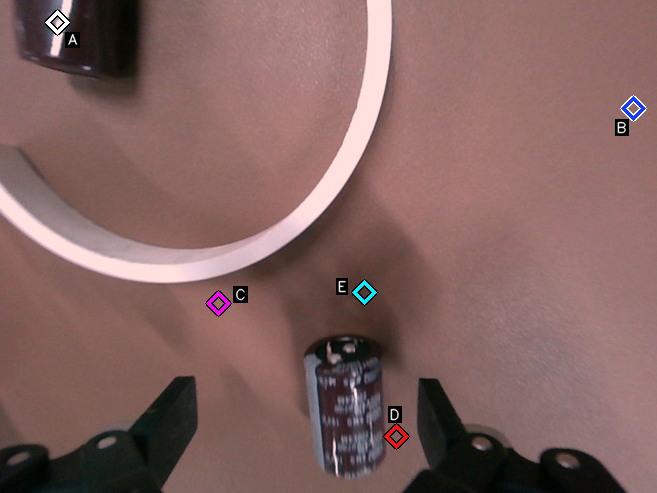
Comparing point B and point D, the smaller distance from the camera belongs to point B.
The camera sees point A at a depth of 0.128m.
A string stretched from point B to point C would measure 0.174m.
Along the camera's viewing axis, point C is 0.170m out.
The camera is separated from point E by 0.164m.
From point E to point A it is 0.141m.
